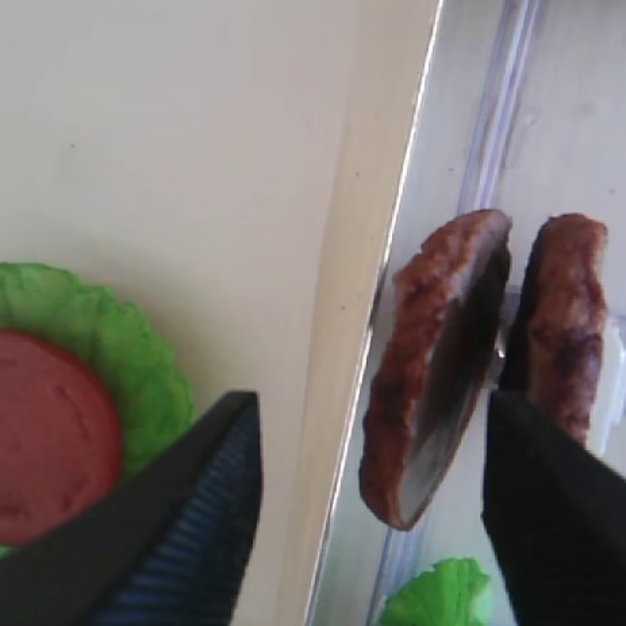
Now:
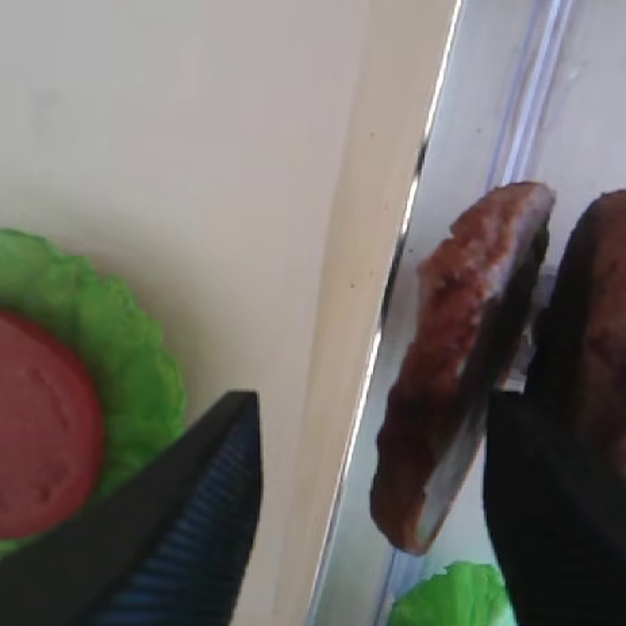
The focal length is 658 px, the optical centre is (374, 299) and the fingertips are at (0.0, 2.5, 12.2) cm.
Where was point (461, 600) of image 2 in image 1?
[448, 594]
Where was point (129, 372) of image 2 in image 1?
[144, 390]
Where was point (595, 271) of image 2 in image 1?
[540, 277]
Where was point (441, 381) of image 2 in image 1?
[413, 367]
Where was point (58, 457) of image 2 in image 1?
[80, 468]
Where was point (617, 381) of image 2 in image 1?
[554, 362]
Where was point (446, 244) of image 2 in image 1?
[417, 257]
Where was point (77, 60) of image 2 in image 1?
[98, 114]
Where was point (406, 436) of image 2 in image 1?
[386, 416]
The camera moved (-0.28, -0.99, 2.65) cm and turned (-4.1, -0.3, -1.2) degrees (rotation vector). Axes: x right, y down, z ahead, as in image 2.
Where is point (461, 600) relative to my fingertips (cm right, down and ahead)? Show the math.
Same point in image 1: (448, 594)
Lens distortion: small
With the camera's turn undone = (448, 594) rotated by (4.1, 0.3, 1.2) degrees = (444, 541)
Disparity in y = 541 - 600 = -59 px
Pixels from centre = 541 - 299 = 242 px
Depth = (focal length * move down - pixels from centre * move ahead) / disparity = (658 * (-0.99) - 242 * 2.65) / (-59) = (-651.42 - 641.3) / (-59) = -1292.72 / (-59) = 21.9 cm
Right of the camera = (x - centre x) * depth / focal length = (461 - 374) * 21.9 / 658 = 2.9 cm
Down from the camera = (y - centre y) * depth / focal length = (600 - 299) * 21.9 / 658 = 10.0 cm
From the fingertips = (right, down, depth) - fingertips = (2.9, 10.0, 21.9) - (0.0, 2.5, 12.2) = (2.9, 7.5, 9.7) cm
If I closed now, would that point be between the fingertips? no
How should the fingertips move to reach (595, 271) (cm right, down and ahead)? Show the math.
Same point in image 1: (540, 277)
Lens distortion: small
With the camera's turn undone = (540, 277) rotated by (4.1, 0.3, 1.2) degrees = (545, 233)
Disparity in x = 545 - 595 = -50 px
Pixels from centre = 545 - 374 = 171 px
Depth = (focal length * move right - pixels from centre * move ahead) / disparity = (658 * (-0.28) - 171 * 2.65) / (-50) = (-184.24 - 453.15) / (-50) = -637.39 / (-50) = 12.7 cm
Right of the camera = (x - centre x) * depth / focal length = (595 - 374) * 12.7 / 658 = 4.3 cm
Down from the camera = (y - centre y) * depth / focal length = (271 - 299) * 12.7 / 658 = -0.5 cm
From the fingertips = (right, down, depth) - fingertips = (4.3, -0.5, 12.7) - (0.0, 2.5, 12.2) = (4.3, -3.0, 0.5) cm
If I closed now, would that point be between the fingertips? no
